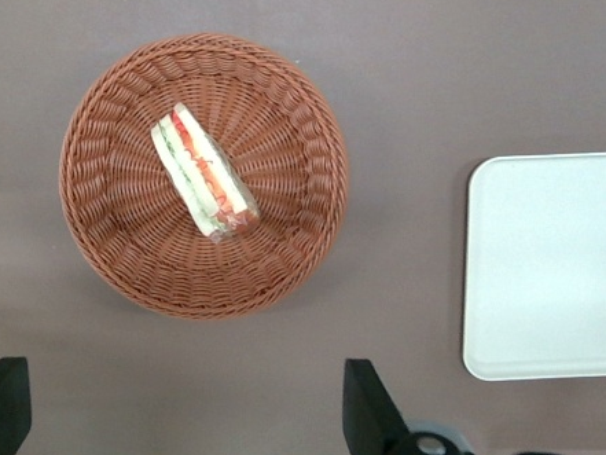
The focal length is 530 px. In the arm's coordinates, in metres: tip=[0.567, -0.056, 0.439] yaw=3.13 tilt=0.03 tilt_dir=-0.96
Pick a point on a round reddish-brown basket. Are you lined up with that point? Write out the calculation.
Round reddish-brown basket: pixel (110, 222)
Where the gripper would land: (220, 204)
Gap right in the picture ≈ -0.124 m
Gap up in the picture ≈ -0.034 m
Picture right, in the arm's axes = (cos(yaw), sin(yaw)) = (cos(3.13), sin(3.13)) = (-1.000, 0.012)
Picture up, in the arm's axes = (-sin(yaw), cos(yaw)) = (-0.012, -1.000)
Move = gap right × picture right + gap up × picture up = -0.124 × (-1.000, 0.012) + (-0.034) × (-0.012, -1.000) = (0.124, 0.033) m
Target = tip + move = (0.567, -0.056) + (0.124, 0.033) = (0.691, -0.023) m
Distance to move = √(0.124² + 0.033²) = 0.128 m
Lined up (within 0.02 m)? 0.128 ≥ 0.02, so no
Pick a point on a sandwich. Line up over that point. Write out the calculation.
Sandwich: pixel (202, 172)
Where the gripper would land: (220, 204)
Gap right in the picture ≈ -0.016 m
Gap up in the picture ≈ 0.026 m
Picture right, in the arm's axes = (cos(yaw), sin(yaw)) = (cos(3.13), sin(3.13)) = (-1.000, 0.012)
Picture up, in the arm's axes = (-sin(yaw), cos(yaw)) = (-0.012, -1.000)
Move = gap right × picture right + gap up × picture up = -0.016 × (-1.000, 0.012) + 0.026 × (-0.012, -1.000) = (0.016, -0.026) m
Target = tip + move = (0.567, -0.056) + (0.016, -0.026) = (0.583, -0.082) m
Distance to move = √(0.016² + (-0.026)²) = 0.031 m
Lined up before the move (within 0.02 m)? 0.031 ≥ 0.02, so no
